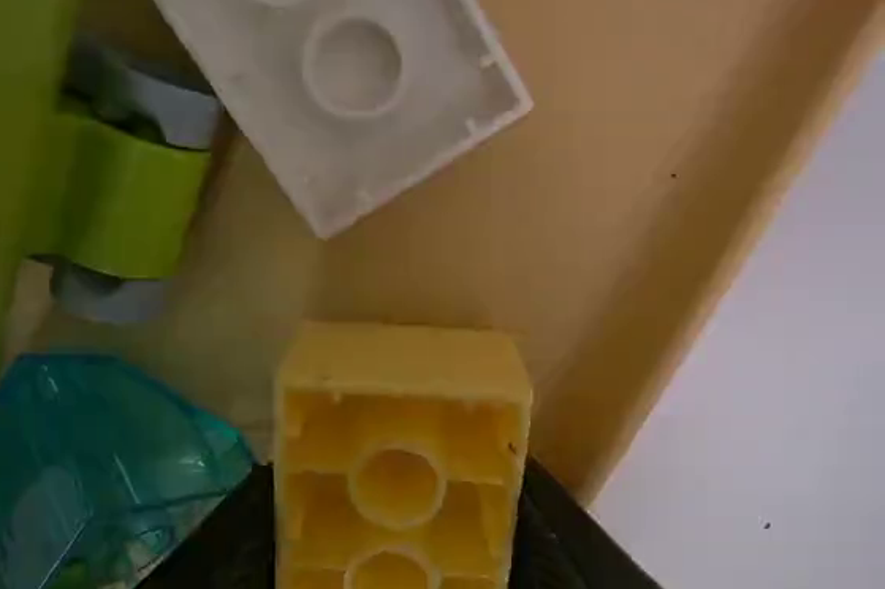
The lateral and vertical move bringing the gripper in line with the grey block at [300, 34] is 12 mm left and 65 mm up.
The lateral and vertical move bringing the gripper in line with the yellow block at [404, 437] is 1 mm right and 21 mm up.
Only counting the approach direction, the grey block at [300, 34] is forward of the fingertip plane by 10 mm.
